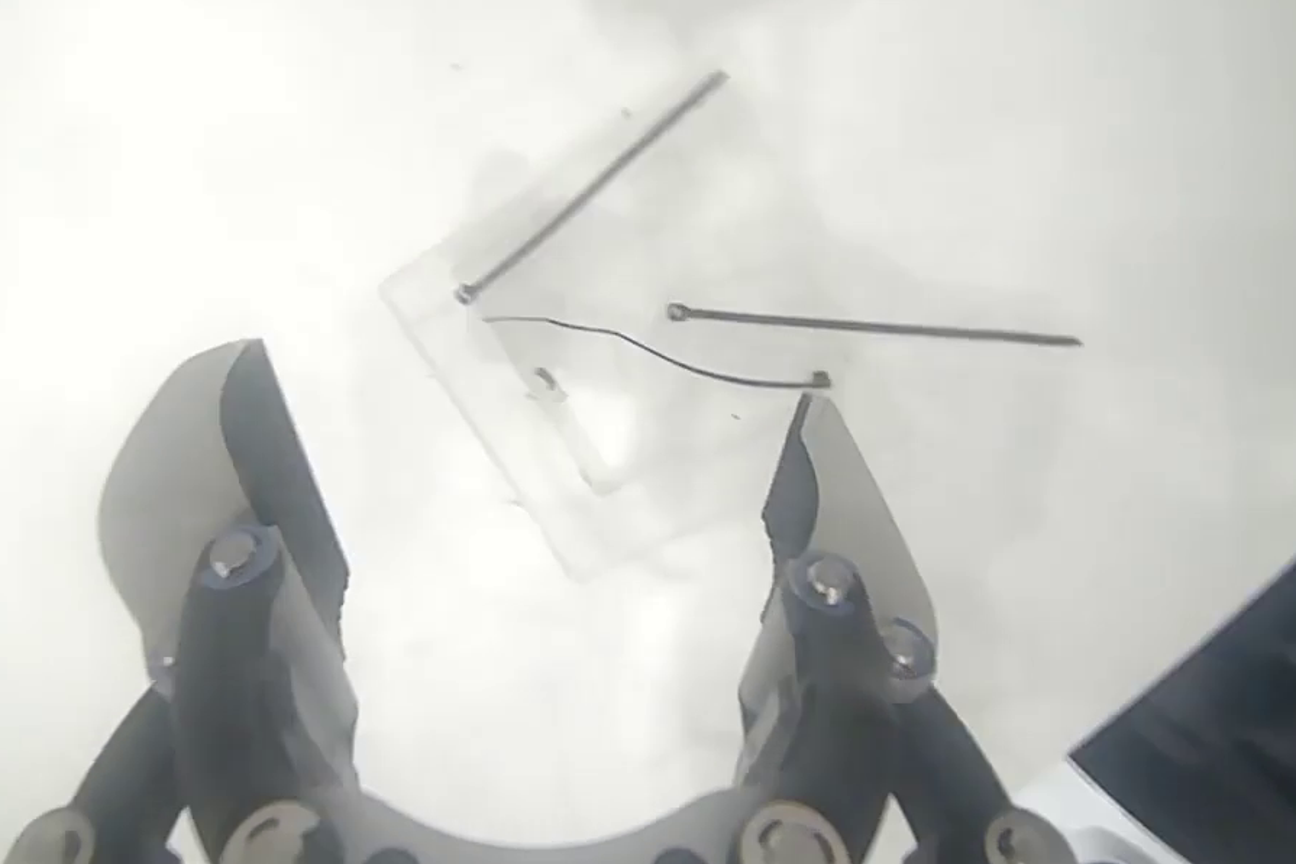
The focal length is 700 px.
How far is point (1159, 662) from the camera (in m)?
0.200
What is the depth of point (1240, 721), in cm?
57.1
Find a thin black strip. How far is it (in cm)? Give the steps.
Pixel: (468, 293)
Endpoints: (459, 300), (725, 74)
Span in pixels = √((725 - 459)² + (300 - 74)²) = 349 px
Actual span ≈ 9.4 cm
Distance from the camera = focal length · actual span / span in pixels = 700 · 9.4 / 349 = 18.9 cm
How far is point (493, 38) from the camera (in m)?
0.182
